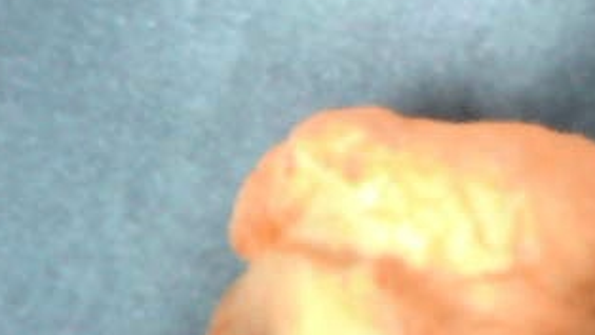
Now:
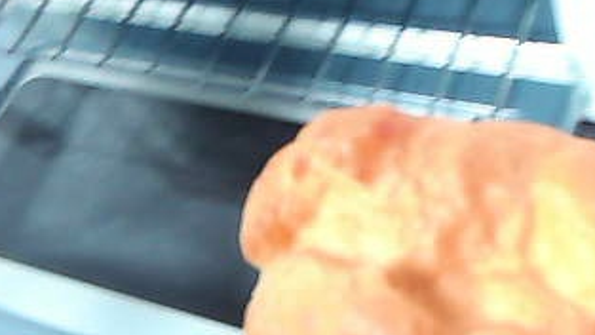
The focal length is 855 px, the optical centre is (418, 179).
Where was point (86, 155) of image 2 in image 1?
out of view
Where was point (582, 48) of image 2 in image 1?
out of view
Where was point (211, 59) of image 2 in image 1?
out of view
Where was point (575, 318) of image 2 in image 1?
moved
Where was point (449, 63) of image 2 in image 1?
out of view
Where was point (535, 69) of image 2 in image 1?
out of view
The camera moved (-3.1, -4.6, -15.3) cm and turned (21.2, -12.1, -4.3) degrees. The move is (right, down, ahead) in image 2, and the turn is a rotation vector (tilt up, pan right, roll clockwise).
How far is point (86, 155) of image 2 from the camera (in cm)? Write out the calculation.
In image 1: out of view, so can't triangulate
Depth by eye ≈ 41.3 cm
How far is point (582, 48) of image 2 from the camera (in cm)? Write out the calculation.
In image 1: out of view, so can't triangulate
Depth by eye ≈ 28.4 cm
